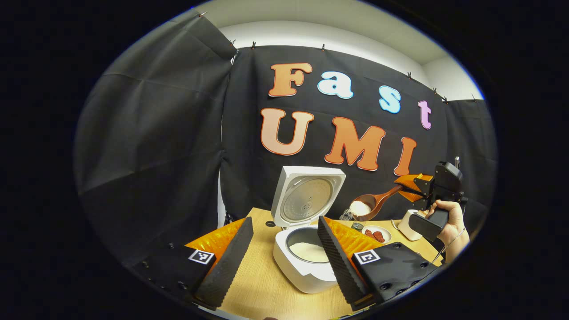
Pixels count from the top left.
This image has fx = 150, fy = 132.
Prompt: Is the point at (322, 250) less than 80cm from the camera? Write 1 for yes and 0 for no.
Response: 1

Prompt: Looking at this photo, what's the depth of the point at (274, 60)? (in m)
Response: 0.752m

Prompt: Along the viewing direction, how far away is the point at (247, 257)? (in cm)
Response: 40.5cm

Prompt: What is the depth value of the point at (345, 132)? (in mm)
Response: 762mm

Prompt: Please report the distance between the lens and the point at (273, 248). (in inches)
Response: 19.0in

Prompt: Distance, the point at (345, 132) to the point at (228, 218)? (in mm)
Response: 1109mm

